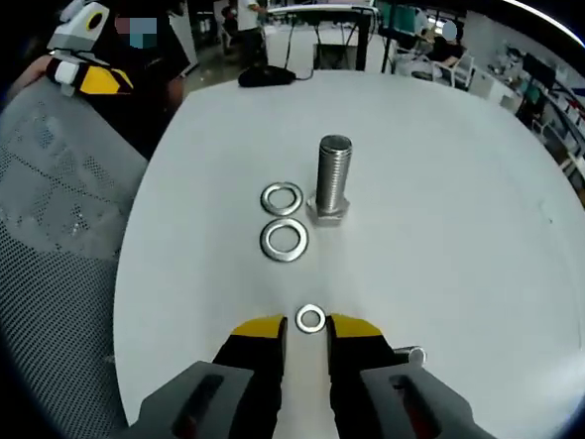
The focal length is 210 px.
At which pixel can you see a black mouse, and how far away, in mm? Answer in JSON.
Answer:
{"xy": [267, 75], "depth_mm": 322}

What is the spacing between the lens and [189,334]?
0.116 metres

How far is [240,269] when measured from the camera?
144 millimetres

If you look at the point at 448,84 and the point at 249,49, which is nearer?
the point at 448,84

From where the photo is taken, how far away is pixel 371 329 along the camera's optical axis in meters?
0.086

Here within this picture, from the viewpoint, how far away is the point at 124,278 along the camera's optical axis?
0.454 ft

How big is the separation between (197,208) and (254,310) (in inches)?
4.14

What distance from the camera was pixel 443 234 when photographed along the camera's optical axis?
149 millimetres

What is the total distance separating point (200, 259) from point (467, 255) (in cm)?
22.5

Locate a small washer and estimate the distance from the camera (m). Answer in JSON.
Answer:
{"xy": [310, 318], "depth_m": 0.122}

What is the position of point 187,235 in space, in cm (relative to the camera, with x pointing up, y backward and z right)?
(-1.3, -16.1, -8.8)

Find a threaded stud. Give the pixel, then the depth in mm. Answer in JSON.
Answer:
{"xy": [332, 178], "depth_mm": 125}

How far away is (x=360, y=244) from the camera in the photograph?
150mm

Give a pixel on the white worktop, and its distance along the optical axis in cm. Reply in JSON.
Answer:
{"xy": [463, 234], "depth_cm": 14.7}

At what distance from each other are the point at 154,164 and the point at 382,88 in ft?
1.376

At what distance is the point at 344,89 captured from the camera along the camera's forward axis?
319 millimetres

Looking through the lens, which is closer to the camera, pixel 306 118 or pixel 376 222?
pixel 376 222

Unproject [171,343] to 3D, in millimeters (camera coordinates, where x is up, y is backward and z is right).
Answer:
(-87, -111, -87)

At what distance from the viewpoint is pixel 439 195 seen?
173mm

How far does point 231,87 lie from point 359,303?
1.414 feet

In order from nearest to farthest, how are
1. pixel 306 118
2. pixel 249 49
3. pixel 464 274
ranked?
1. pixel 464 274
2. pixel 306 118
3. pixel 249 49
